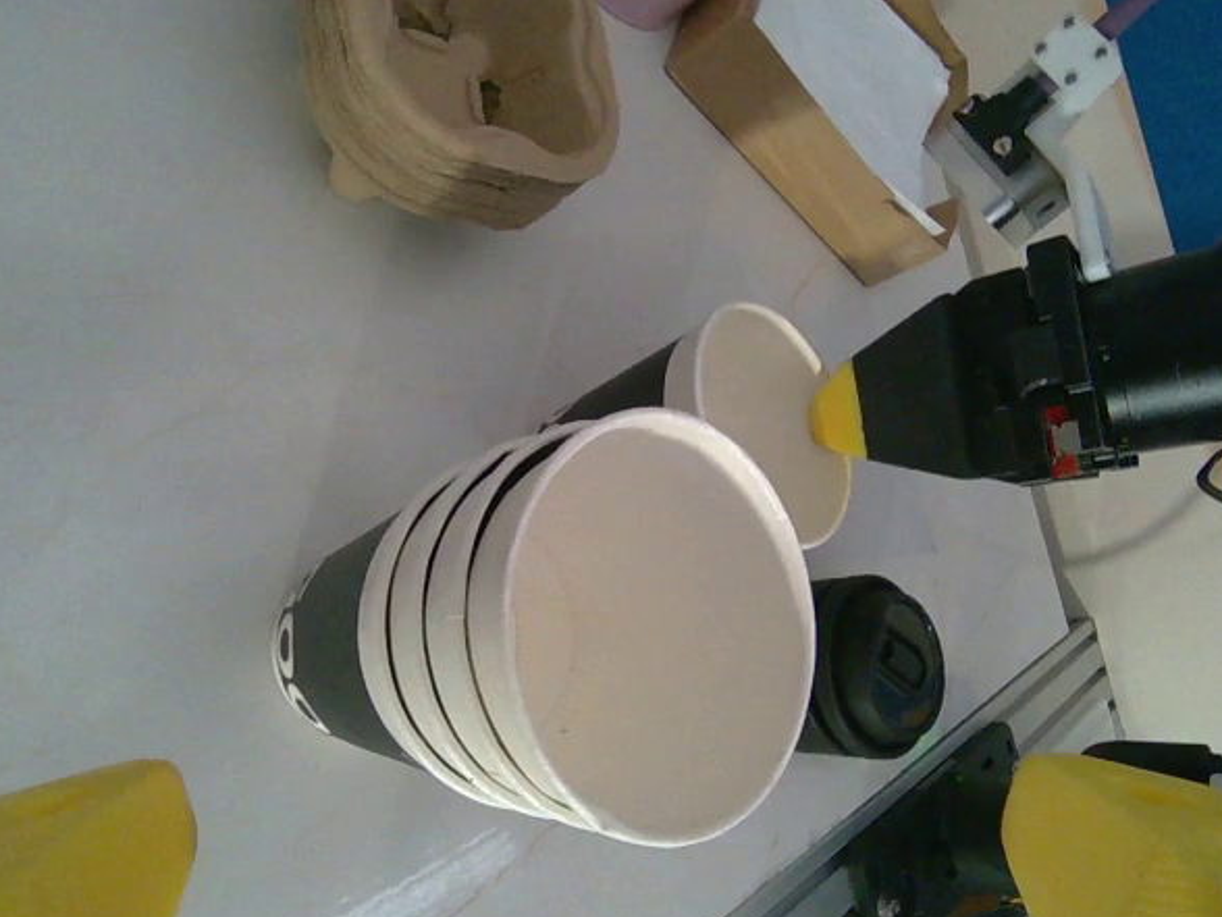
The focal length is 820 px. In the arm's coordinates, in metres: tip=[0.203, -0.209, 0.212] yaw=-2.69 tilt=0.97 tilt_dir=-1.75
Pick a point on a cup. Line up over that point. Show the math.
Cup: pixel (639, 599)
Spot straight below the gripper: (164, 759)
Offset right in the picture ~ 0.090 m
Offset up in the picture ~ 0.042 m
Picture right, in the arm's axes = (cos(yaw), sin(yaw)) = (cos(-2.69), sin(-2.69)) = (-0.900, -0.436)
Picture up, in the arm's axes = (-sin(yaw), cos(yaw)) = (0.436, -0.900)
Move = offset right * picture right + offset up * picture up = 0.090 * (-0.900, -0.436) + 0.042 * (0.436, -0.900) = (-0.063, -0.077) m
Target = tip + move = (0.203, -0.209) + (-0.063, -0.077) = (0.140, -0.286) m
Distance to move = sqrt((-0.063)**2 + (-0.077)**2) = 0.099 m
Lined up before the move (within 0.02 m)? 0.099 >= 0.02, so no
